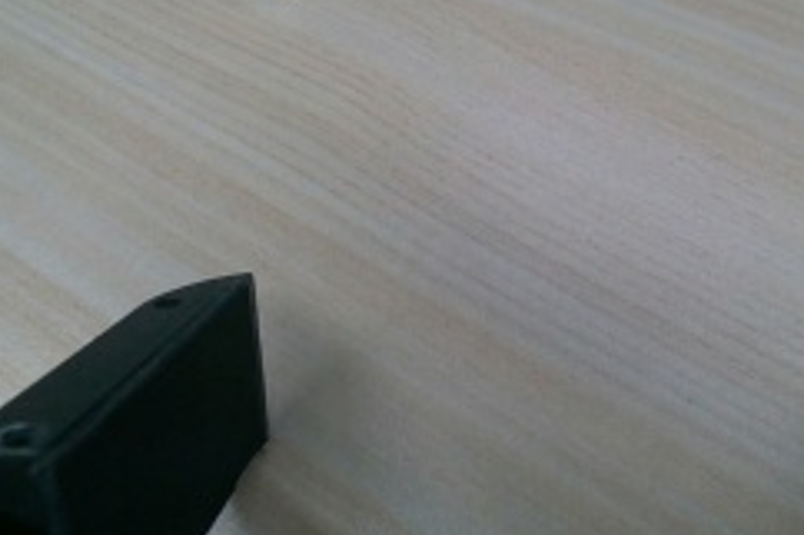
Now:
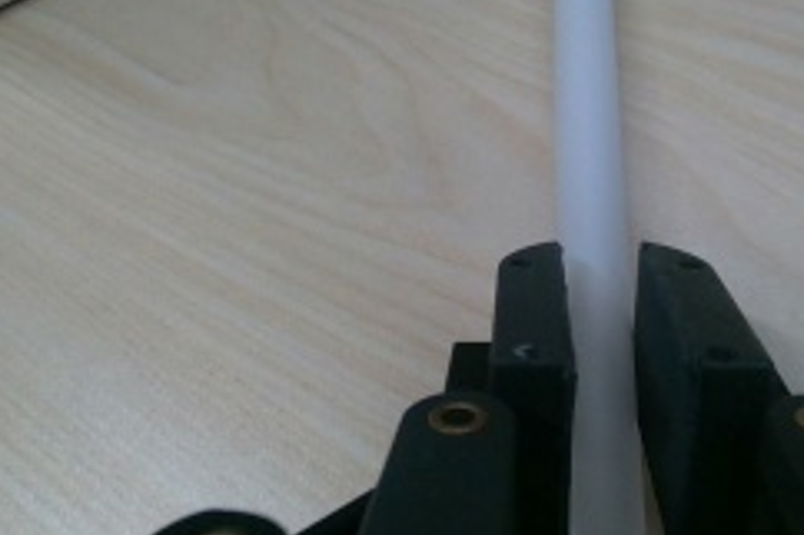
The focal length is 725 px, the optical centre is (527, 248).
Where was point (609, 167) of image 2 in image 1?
out of view
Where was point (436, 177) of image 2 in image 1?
out of view
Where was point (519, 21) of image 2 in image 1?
out of view
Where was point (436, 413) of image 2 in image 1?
on the gripper
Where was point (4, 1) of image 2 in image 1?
out of view
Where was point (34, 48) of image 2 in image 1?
out of view
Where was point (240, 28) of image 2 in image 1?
out of view
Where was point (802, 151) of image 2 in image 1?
out of view
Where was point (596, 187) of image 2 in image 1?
out of view
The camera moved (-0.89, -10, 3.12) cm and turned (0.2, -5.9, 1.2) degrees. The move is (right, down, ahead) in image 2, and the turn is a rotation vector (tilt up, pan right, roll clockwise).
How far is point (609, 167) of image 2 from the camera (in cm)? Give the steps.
Match in image 1: out of view, so can't triangulate
Depth ~ 12.4 cm
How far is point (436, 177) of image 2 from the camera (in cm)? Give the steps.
Match in image 1: out of view, so can't triangulate
Depth ~ 14.3 cm
